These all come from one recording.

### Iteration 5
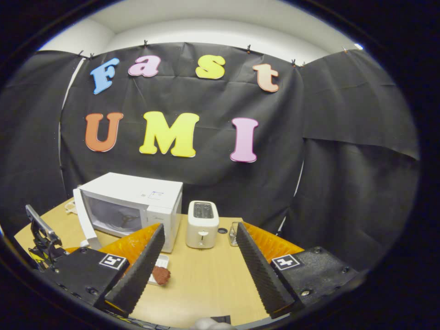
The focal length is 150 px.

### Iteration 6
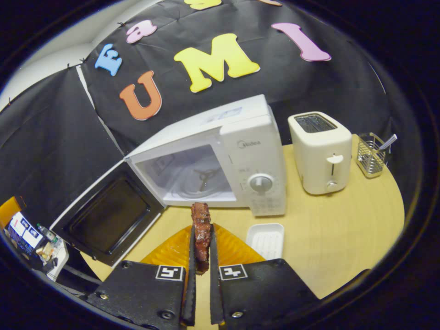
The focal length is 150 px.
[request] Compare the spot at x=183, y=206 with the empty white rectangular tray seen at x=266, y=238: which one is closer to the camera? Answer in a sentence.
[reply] In the comparison between the spot at x=183, y=206 and the empty white rectangular tray seen at x=266, y=238, the closer to the camera is the empty white rectangular tray seen at x=266, y=238.
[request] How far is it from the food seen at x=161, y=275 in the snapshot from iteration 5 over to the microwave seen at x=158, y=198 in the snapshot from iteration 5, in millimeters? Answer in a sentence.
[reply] A straight line from the food seen at x=161, y=275 in the snapshot from iteration 5 to the microwave seen at x=158, y=198 in the snapshot from iteration 5 would be 314 millimeters long.
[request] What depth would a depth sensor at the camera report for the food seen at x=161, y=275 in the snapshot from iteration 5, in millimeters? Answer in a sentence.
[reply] The camera depth at the food seen at x=161, y=275 in the snapshot from iteration 5 is 298 millimeters.
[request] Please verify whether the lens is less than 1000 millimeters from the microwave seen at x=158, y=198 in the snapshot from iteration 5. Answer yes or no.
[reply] yes
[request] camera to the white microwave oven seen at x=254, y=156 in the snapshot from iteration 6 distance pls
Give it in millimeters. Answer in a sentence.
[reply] The white microwave oven seen at x=254, y=156 in the snapshot from iteration 6 appears at a camera distance of 222 millimeters.
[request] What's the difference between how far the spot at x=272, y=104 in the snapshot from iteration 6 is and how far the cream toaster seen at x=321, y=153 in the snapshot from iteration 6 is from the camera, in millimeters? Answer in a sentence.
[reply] The range offset of the spot at x=272, y=104 in the snapshot from iteration 6 beyond the cream toaster seen at x=321, y=153 in the snapshot from iteration 6 is 345 millimeters.
